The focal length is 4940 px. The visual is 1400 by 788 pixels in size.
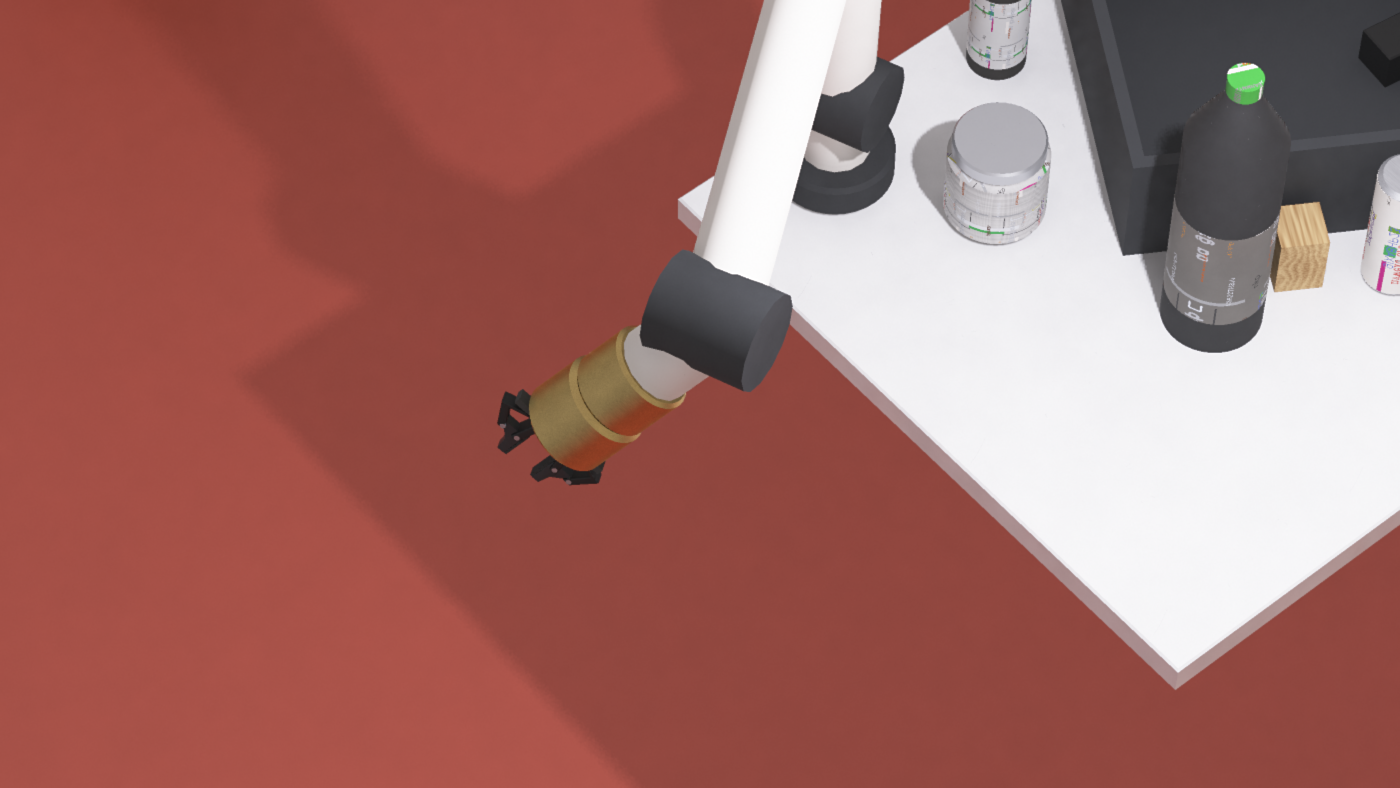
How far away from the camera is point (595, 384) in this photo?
3738mm

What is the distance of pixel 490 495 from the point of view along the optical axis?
5.117 m

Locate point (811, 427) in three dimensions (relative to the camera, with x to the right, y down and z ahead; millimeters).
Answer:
(117, 35, 5171)

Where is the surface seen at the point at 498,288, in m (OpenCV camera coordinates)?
(-0.215, -0.113, 5.276)

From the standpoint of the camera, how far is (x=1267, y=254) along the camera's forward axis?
409.5cm

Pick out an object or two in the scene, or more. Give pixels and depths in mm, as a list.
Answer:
- block (1300, 248): 4170 mm
- bottle (1225, 217): 4029 mm

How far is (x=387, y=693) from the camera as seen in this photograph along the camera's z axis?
16.316ft

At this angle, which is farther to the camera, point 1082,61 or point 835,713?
point 835,713

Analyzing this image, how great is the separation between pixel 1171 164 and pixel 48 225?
5.280 ft

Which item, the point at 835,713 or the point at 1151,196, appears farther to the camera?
the point at 835,713

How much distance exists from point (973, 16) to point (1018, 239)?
0.210 meters

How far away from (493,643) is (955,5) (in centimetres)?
98.5

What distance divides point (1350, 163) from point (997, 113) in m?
0.301

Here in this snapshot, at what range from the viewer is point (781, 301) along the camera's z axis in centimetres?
368.4

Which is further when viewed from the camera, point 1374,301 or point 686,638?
point 686,638

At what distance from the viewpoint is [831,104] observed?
4.168 metres

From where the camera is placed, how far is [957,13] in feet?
18.066

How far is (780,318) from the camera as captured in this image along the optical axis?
12.139ft
